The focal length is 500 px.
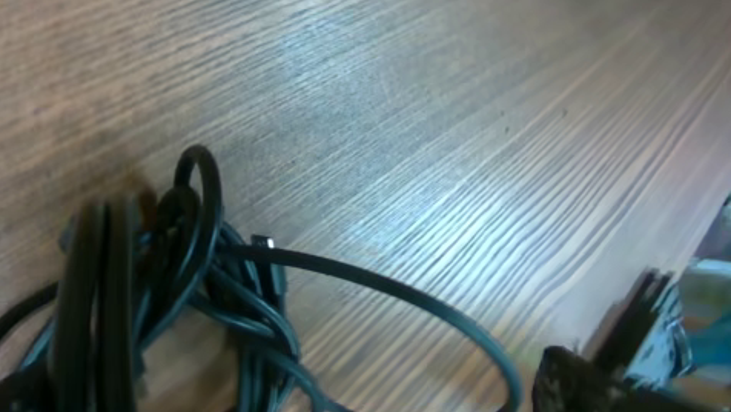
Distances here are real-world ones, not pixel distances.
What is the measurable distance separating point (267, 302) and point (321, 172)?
65 mm

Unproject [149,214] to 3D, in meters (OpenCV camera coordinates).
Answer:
(-0.081, 0.003, 0.180)

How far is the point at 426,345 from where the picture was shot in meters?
0.294

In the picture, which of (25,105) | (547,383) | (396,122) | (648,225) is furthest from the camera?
(648,225)

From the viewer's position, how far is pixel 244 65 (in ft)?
0.653

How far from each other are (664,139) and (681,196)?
0.082m

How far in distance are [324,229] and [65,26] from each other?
0.437ft

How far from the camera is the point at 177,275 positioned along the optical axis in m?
0.151

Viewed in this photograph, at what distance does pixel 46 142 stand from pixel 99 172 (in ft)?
0.063

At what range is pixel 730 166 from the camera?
0.634 m

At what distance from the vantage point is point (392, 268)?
26.8 centimetres

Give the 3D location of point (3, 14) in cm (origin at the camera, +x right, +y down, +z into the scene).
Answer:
(-11.2, -5.9, 14.3)

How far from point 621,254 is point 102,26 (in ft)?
1.457

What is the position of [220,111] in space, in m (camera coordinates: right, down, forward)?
(-0.058, -0.038, 0.194)

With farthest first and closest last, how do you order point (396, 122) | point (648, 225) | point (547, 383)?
point (648, 225) → point (396, 122) → point (547, 383)

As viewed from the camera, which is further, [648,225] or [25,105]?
[648,225]

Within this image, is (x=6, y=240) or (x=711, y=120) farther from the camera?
(x=711, y=120)

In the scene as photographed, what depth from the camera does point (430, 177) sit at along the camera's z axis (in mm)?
280

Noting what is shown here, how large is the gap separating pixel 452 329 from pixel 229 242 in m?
0.166

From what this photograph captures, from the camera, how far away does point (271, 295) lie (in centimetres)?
20.5

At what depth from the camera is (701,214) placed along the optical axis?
23.06 inches

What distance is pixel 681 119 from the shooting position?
0.514 meters

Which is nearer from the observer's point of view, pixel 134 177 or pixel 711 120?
pixel 134 177
